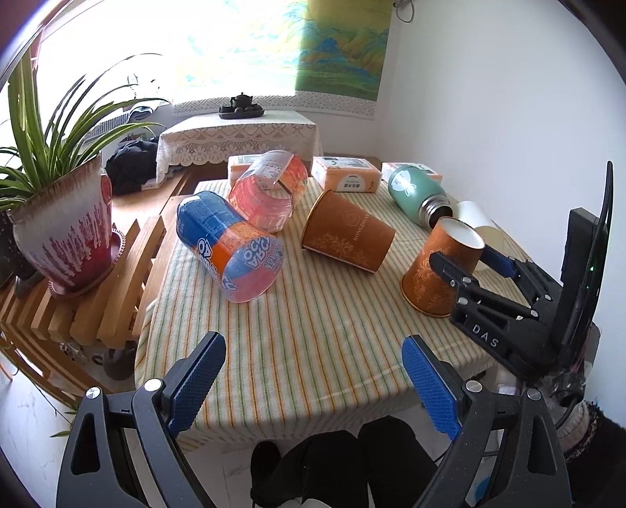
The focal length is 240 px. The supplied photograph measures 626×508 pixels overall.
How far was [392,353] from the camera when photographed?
0.629 ft

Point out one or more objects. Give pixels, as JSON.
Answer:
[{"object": "potted plant", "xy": [65, 227]}]

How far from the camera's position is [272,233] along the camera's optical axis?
0.302m

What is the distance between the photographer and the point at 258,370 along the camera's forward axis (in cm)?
16.8

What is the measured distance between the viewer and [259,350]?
0.181 m

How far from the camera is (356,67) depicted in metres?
1.273

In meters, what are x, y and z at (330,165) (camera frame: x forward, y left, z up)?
(0.405, -0.030, 0.181)

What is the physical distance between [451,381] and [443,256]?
143 millimetres

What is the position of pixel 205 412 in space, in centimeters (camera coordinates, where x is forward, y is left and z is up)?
(13.4, 7.7, -10.4)

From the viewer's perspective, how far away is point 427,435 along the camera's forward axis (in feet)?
2.223

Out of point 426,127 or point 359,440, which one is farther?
point 426,127

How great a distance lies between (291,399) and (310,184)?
14.92 inches

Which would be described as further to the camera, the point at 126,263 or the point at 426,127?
the point at 426,127

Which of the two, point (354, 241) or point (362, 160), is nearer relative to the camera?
point (354, 241)

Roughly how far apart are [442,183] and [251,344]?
53.59 inches

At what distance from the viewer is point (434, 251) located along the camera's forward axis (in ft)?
0.664

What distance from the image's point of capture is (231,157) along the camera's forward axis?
40.4 centimetres

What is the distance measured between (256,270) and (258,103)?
1.647 meters
